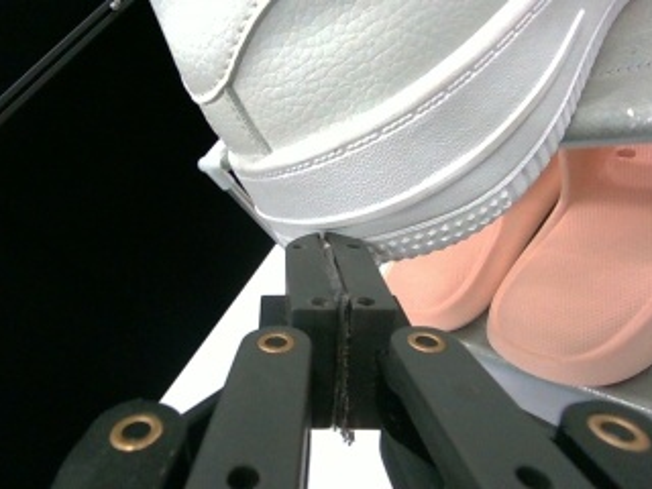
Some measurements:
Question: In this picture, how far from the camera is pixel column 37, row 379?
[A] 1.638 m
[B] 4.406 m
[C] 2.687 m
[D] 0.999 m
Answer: D

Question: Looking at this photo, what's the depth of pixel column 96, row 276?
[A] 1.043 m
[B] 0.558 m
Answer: A

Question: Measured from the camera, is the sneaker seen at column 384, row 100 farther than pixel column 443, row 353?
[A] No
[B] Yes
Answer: B

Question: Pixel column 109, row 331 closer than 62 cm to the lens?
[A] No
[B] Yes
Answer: A

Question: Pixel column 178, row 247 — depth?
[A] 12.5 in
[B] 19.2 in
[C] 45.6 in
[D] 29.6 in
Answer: C

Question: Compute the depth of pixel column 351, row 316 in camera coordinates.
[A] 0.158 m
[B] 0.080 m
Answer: B

